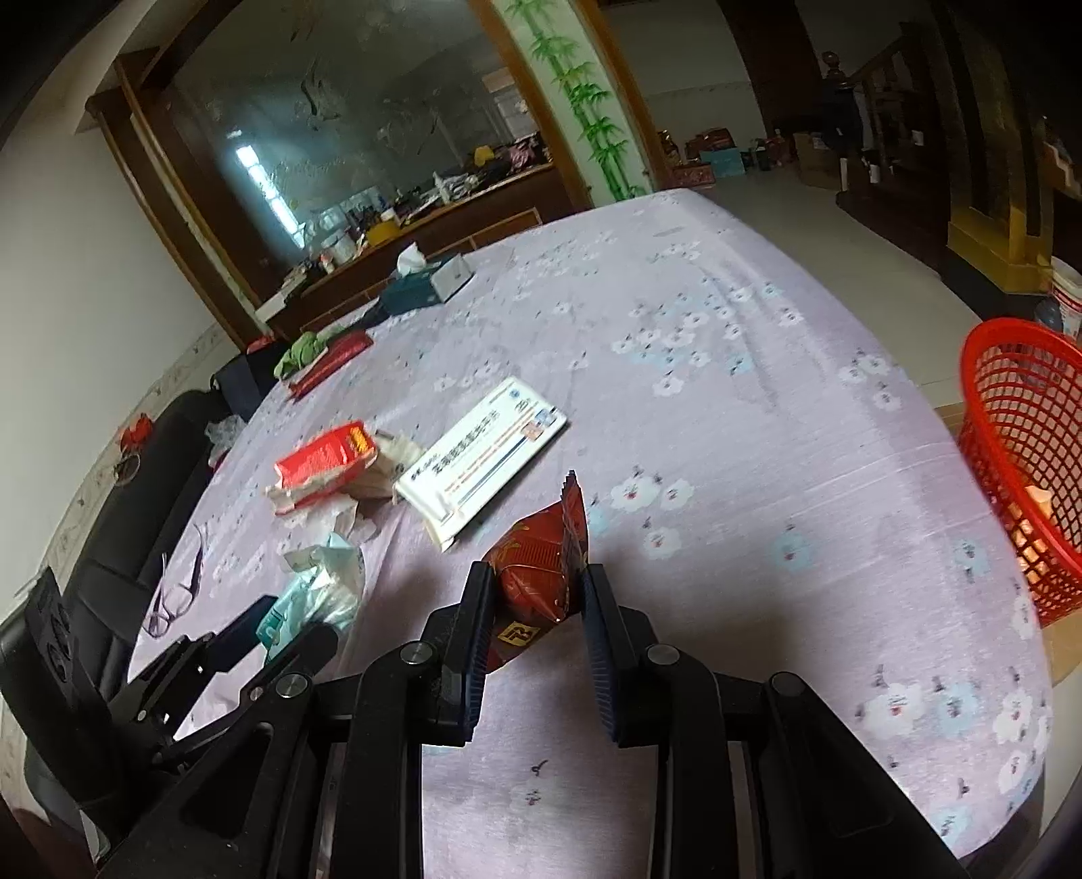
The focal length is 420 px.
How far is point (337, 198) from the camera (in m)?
2.473
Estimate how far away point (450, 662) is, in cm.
7.5
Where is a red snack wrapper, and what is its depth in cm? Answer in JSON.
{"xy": [539, 560], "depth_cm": 11.1}
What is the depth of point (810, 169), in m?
2.154
